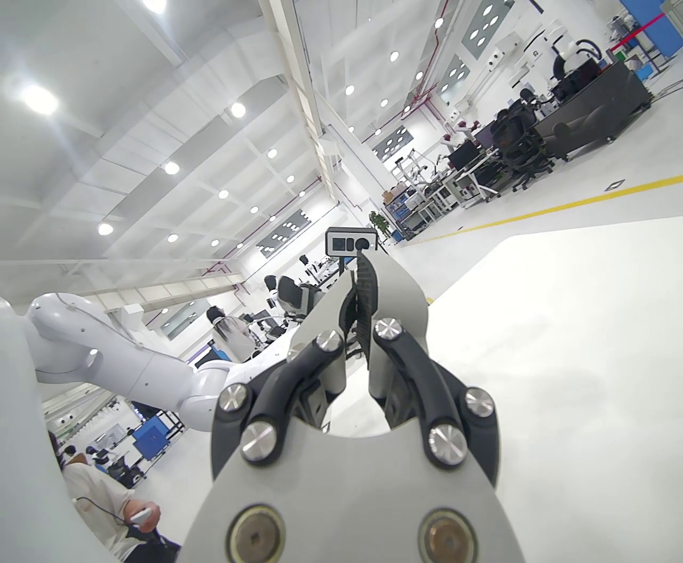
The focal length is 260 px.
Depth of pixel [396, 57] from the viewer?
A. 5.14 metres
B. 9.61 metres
A.
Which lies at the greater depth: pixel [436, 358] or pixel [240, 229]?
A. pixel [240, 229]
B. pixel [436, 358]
A.
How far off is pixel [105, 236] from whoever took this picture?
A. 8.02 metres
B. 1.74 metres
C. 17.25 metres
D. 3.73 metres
D.
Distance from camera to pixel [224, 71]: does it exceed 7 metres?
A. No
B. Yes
A.
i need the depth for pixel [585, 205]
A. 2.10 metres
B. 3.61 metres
A.
